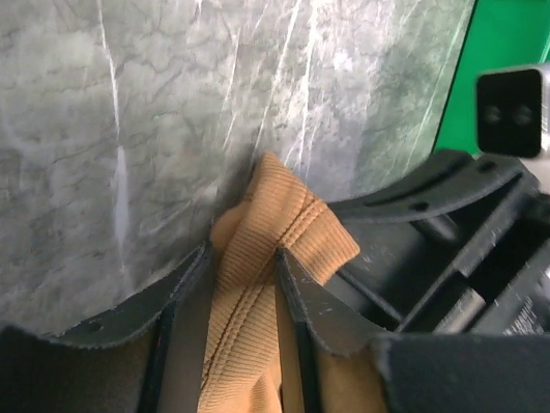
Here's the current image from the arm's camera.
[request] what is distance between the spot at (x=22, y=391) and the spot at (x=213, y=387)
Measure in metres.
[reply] around 0.116 meters
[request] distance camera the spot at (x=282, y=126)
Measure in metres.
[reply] around 0.181 meters
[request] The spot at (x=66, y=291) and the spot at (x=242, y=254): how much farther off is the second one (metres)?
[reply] around 0.027 meters
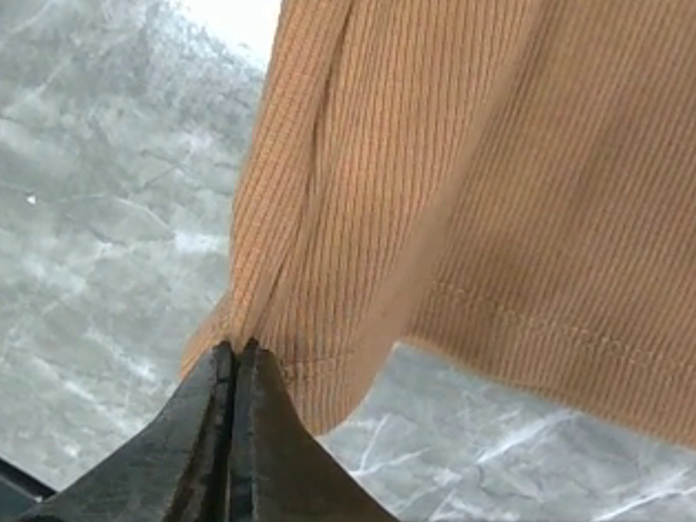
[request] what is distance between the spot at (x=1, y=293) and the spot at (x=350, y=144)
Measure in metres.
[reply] around 0.109 meters
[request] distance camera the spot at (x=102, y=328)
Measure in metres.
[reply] around 0.216 meters
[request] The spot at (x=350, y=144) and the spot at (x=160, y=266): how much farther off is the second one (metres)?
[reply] around 0.041 meters
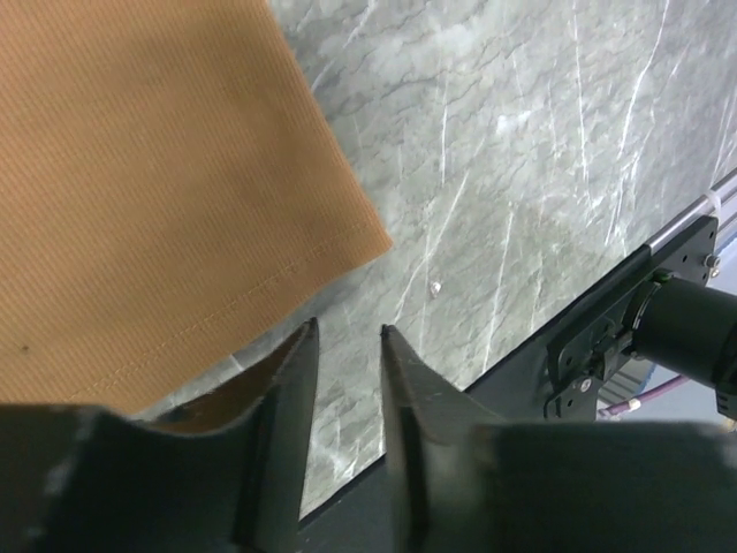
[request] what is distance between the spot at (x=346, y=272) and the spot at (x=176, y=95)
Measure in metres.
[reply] around 0.083 meters
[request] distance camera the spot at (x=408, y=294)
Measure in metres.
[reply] around 0.203 meters
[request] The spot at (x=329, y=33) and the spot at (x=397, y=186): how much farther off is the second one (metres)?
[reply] around 0.035 meters
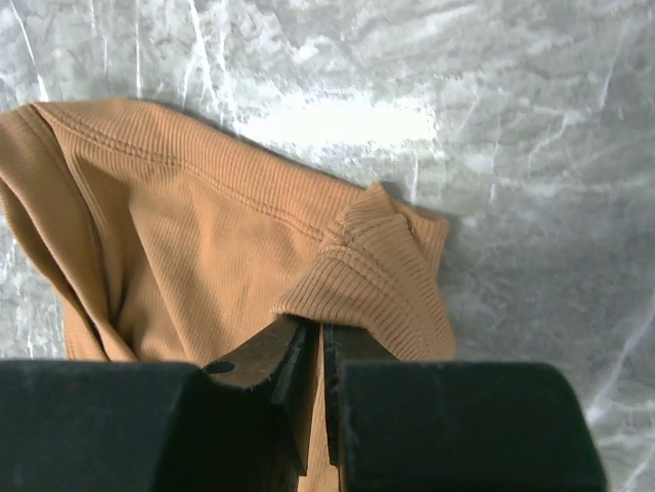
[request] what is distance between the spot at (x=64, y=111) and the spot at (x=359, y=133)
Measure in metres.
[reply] around 0.115 meters
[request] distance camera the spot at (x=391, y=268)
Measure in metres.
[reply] around 0.119 meters
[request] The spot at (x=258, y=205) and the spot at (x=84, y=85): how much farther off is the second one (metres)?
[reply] around 0.026 meters
